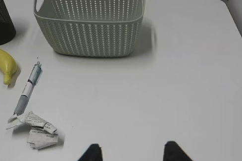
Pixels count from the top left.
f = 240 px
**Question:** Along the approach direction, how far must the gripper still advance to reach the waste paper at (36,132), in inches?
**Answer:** 9.0 in from the fingertips.

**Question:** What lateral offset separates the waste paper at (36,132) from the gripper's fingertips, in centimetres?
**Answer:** Roughly 14.3 cm left for the waste paper at (36,132).

